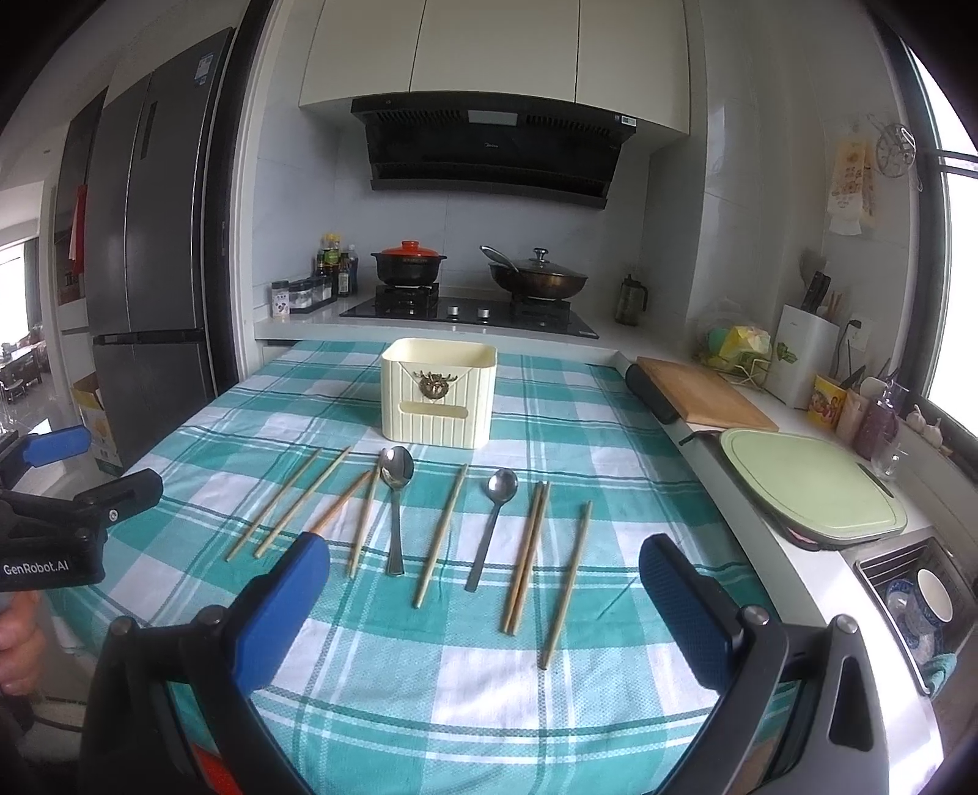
What's the actual width across the cream utensil holder at 436,384?
=> around 15.8 cm
which is nearer, the wooden cutting board at 701,395 or the chopstick at 585,520
=> the chopstick
